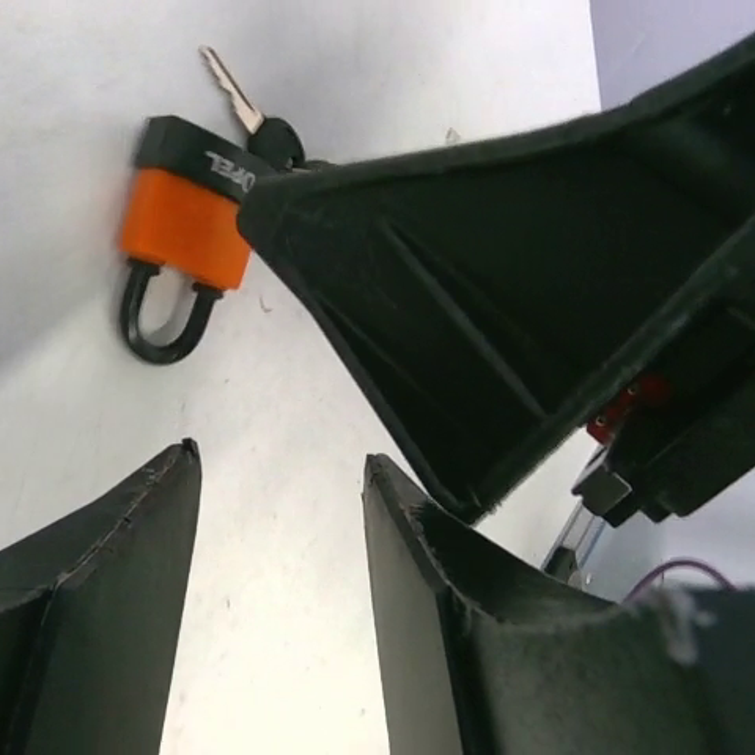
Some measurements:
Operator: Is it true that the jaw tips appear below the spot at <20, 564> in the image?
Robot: no
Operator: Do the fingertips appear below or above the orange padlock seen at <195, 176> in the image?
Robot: below
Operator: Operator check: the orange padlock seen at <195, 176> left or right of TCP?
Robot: left
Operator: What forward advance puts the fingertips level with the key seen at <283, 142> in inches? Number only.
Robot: 5.6
